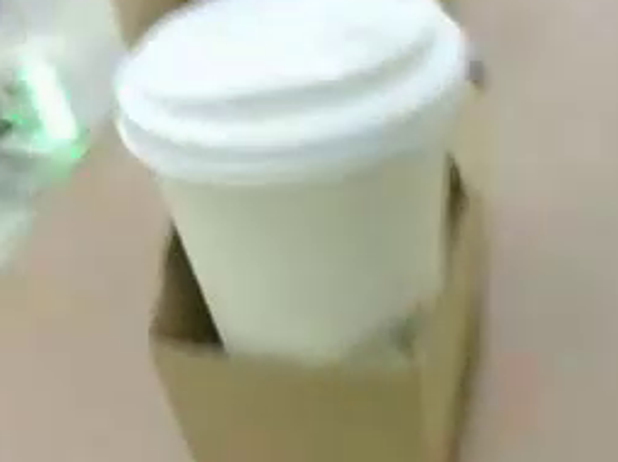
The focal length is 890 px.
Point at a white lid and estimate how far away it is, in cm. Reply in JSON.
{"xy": [293, 76], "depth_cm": 19.5}
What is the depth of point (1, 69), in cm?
71.3
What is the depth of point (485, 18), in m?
0.59
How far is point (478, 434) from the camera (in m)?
0.34
